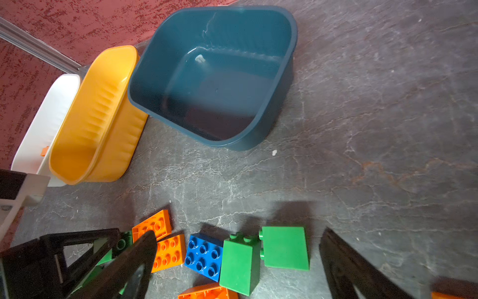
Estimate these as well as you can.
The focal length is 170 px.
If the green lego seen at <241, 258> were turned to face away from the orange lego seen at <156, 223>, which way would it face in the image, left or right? Right.
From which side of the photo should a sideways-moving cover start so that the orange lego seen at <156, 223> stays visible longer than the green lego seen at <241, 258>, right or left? Right.
